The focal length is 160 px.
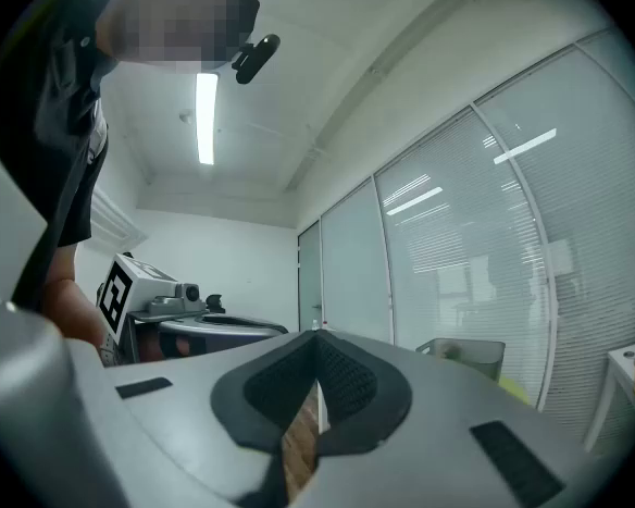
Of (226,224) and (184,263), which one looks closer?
(184,263)

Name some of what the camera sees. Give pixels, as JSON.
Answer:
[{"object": "basket", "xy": [464, 352]}]

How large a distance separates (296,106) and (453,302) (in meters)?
2.747

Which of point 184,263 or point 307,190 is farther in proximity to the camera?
point 307,190

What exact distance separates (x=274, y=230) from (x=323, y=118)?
2.074 meters

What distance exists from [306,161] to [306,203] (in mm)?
800

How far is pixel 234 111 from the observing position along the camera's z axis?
65.57 inches

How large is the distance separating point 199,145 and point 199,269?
1.838 m

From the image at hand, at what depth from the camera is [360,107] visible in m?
1.755

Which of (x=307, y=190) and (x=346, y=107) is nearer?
(x=346, y=107)

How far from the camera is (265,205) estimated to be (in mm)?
3131

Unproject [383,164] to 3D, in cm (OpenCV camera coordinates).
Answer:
(64.7, -87.1, 143.5)

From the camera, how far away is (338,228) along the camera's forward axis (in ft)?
6.779

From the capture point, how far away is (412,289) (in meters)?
1.150

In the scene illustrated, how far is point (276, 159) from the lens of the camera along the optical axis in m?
2.679

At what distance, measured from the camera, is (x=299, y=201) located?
331.8 centimetres

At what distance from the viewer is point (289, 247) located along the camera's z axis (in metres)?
3.174

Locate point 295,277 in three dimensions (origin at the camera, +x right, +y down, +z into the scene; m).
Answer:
(-0.422, 0.456, 3.096)
